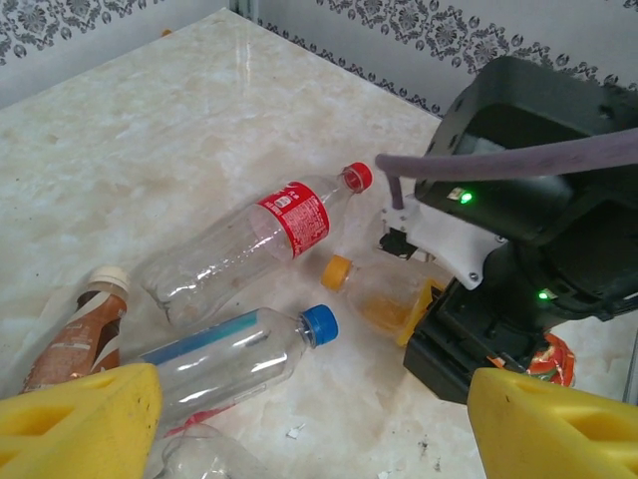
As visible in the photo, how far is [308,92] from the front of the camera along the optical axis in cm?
54.5

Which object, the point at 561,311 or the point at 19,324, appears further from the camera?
the point at 19,324

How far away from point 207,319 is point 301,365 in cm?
9.0

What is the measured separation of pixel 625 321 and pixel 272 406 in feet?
1.177

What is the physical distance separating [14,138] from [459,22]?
564 millimetres

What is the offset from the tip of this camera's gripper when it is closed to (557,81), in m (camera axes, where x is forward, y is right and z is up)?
(0.060, 0.096, 0.098)

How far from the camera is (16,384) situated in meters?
0.293

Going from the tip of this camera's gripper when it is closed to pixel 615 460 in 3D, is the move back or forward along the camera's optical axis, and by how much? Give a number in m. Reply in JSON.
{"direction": "back", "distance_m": 0.037}

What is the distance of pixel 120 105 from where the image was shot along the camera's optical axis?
1.585ft

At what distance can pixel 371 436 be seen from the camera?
0.993 ft

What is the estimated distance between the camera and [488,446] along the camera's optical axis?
0.281 feet

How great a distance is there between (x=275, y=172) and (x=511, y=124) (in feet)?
1.077

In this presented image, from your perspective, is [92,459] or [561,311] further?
[561,311]

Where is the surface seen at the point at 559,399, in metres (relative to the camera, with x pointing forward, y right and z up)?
(0.073, 0.047, -0.030)

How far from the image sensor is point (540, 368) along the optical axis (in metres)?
0.281

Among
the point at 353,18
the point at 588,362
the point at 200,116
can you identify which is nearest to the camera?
the point at 588,362

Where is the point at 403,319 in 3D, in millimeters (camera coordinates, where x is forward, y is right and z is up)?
(320, 74, -63)

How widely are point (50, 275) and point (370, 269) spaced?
0.284 m

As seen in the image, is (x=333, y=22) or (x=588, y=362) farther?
(x=333, y=22)

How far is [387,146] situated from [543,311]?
1.083ft

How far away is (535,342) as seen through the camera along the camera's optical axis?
0.232 m

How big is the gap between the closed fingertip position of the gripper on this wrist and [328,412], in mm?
238

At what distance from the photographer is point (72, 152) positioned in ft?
1.412

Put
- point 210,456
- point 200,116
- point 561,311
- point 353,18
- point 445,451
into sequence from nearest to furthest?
point 561,311 < point 210,456 < point 445,451 < point 200,116 < point 353,18

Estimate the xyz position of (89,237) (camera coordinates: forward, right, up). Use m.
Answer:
(0.373, -0.213, 0.006)

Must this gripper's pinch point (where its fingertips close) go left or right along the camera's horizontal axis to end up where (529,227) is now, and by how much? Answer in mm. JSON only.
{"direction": "right", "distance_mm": 92}

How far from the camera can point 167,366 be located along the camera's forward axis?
27.1cm
